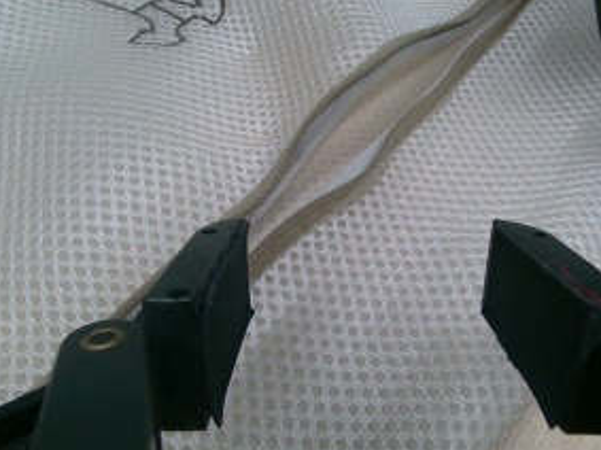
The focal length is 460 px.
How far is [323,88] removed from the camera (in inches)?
6.08

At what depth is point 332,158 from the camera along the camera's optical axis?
14.5 centimetres

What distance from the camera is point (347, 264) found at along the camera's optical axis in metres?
0.13

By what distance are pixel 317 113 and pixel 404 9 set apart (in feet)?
0.23

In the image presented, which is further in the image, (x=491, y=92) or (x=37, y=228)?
(x=491, y=92)

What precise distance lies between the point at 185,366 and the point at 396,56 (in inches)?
5.22

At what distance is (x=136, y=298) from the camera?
120 millimetres

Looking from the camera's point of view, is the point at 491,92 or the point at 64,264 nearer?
the point at 64,264

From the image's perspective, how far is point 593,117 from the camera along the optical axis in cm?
16.1

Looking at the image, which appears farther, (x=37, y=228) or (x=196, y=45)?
(x=196, y=45)

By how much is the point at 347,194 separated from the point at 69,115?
3.71 inches

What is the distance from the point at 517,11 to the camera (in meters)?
0.18

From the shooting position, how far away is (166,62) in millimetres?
169

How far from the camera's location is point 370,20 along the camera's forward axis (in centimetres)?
16.8

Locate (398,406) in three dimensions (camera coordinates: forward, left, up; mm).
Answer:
(108, -23, -43)

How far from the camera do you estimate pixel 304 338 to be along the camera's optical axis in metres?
0.12

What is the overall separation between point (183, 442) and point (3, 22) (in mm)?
167

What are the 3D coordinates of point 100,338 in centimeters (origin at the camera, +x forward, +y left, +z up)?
(6.9, 3.0, -1.7)

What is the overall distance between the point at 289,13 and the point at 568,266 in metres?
0.14

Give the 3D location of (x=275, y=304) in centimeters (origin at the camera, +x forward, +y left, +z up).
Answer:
(12.0, 0.6, -2.1)

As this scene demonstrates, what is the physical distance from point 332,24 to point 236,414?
13.3 centimetres
